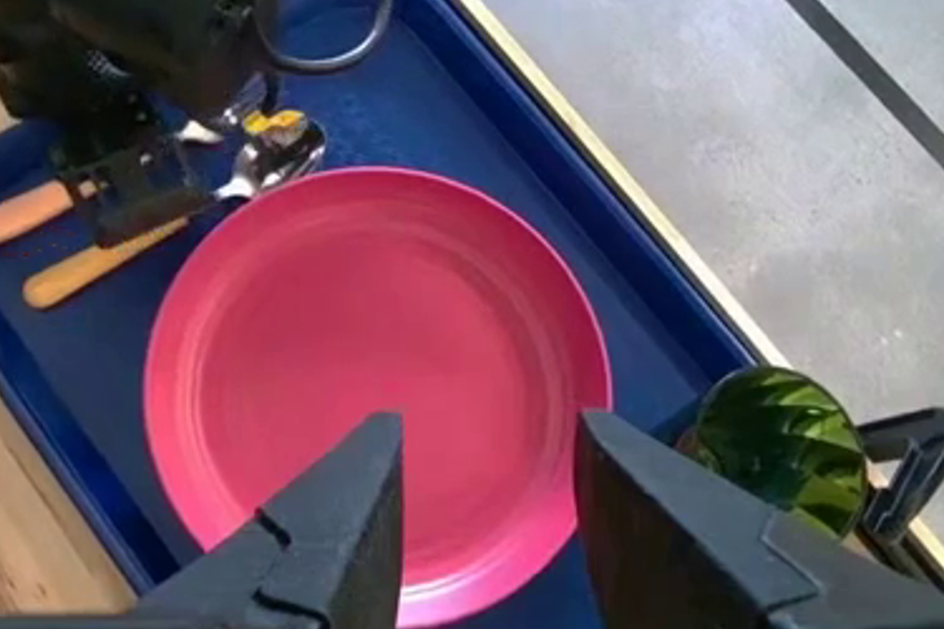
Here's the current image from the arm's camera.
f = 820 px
Expressed in the hand's own frame, the displacement to the green cup @ x=779, y=449 is 18 centimetres right, 17 centimetres down and 28 centimetres forward.
The axial distance from the jaws to the pink plate @ x=353, y=393 is 32 centimetres.
To reach the pink plate @ x=353, y=393, the hand has to go left.
